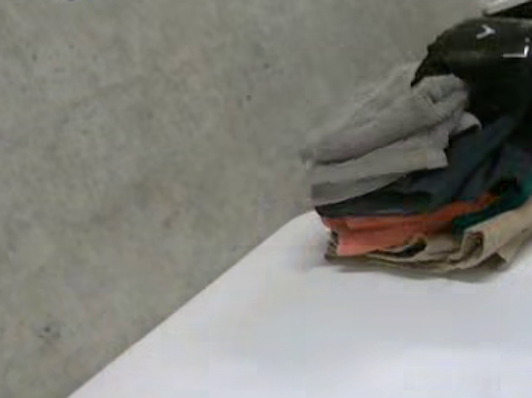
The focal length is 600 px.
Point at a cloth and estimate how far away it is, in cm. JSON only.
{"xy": [394, 127], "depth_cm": 56.7}
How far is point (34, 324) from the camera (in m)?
0.652
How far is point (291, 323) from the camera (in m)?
0.609
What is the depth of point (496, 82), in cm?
55.0
